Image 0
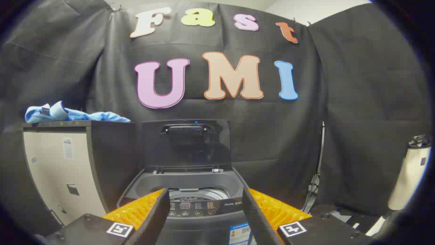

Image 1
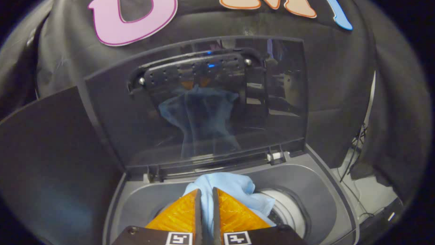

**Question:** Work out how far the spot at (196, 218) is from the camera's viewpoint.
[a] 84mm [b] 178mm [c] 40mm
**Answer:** [a]

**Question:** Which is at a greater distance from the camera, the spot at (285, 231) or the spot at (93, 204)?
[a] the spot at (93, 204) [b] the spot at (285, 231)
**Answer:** [a]

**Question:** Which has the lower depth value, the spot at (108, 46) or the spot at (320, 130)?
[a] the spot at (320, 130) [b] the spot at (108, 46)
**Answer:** [b]

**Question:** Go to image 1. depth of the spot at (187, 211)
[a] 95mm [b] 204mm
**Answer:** [a]

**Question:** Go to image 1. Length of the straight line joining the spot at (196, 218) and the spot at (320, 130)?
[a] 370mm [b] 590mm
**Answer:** [b]

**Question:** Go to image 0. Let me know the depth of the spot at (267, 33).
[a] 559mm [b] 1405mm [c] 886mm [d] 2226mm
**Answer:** [c]

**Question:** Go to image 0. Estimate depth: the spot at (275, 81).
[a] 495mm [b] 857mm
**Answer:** [b]

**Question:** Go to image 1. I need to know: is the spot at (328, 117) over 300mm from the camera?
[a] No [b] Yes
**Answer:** [b]

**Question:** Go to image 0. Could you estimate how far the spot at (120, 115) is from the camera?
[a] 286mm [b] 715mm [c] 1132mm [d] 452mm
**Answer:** [b]

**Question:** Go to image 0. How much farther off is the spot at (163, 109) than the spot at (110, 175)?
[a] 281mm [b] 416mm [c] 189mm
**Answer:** [b]

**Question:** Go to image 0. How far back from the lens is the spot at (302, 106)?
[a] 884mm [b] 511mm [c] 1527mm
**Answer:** [a]

